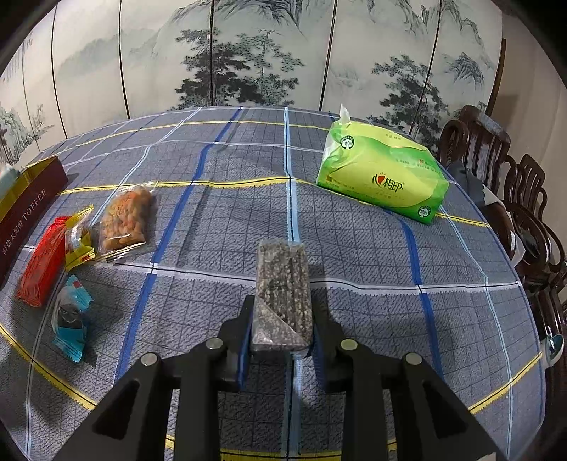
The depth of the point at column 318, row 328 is 9.0 centimetres.
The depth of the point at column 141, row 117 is 40.9 centimetres.
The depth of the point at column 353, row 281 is 14.6 centimetres.
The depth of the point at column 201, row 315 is 11.9 centimetres.
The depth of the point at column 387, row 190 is 18.3 centimetres.
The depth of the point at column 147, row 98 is 71.7 centimetres.
